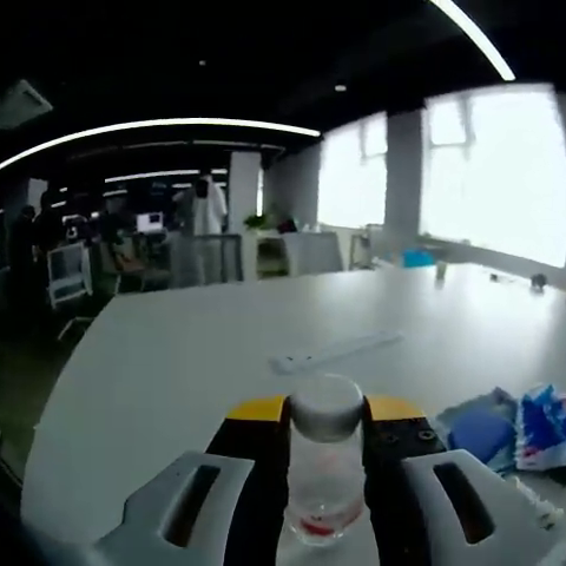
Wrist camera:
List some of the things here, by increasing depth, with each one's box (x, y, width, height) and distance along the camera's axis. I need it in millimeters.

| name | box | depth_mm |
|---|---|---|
| white power strip | [270, 331, 133, 44] | 437 |
| office chair | [282, 232, 62, 44] | 1618 |
| computer monitor | [137, 212, 27, 21] | 2493 |
| green potted plant | [244, 213, 24, 17] | 3429 |

